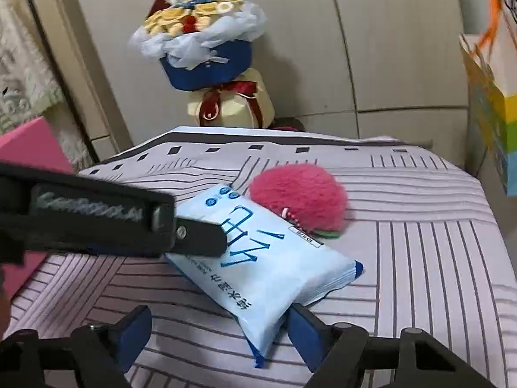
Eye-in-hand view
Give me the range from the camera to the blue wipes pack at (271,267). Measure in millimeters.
163
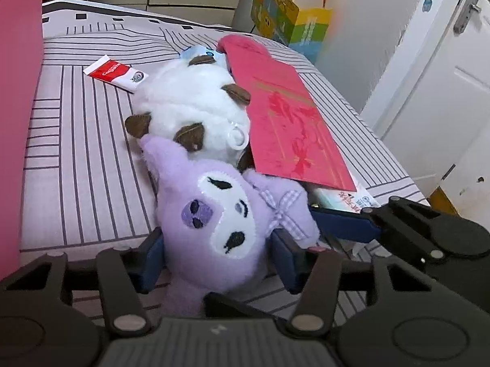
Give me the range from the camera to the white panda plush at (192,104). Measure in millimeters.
175
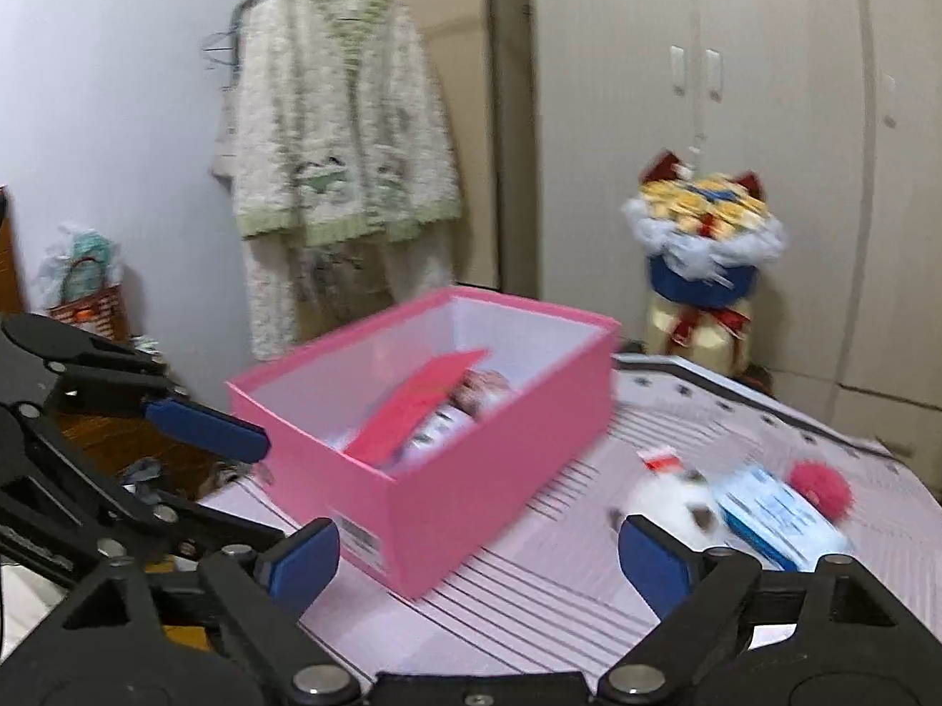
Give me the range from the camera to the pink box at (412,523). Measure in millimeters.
314
